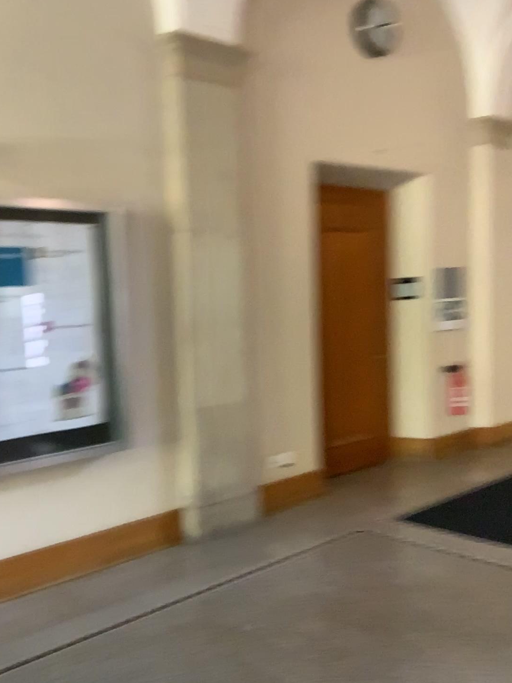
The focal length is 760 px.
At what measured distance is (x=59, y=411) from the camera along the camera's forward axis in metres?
4.45

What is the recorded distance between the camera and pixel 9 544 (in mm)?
4272

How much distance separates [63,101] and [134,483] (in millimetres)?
2409

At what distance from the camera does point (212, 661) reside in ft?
11.1

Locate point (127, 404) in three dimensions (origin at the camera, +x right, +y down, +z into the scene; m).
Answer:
(-0.83, 0.41, 4.88)

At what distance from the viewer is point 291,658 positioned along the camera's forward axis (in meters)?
3.41

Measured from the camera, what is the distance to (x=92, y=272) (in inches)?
183

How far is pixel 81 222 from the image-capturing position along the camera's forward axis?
4593 mm

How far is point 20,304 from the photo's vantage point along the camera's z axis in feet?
13.9

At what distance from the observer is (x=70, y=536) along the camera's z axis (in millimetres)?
4566

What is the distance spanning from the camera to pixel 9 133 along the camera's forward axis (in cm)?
426

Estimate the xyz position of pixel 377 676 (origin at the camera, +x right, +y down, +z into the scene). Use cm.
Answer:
(52, 142, 324)

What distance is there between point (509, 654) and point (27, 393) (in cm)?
280

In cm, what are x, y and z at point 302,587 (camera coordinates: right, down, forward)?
(26, 137, 424)
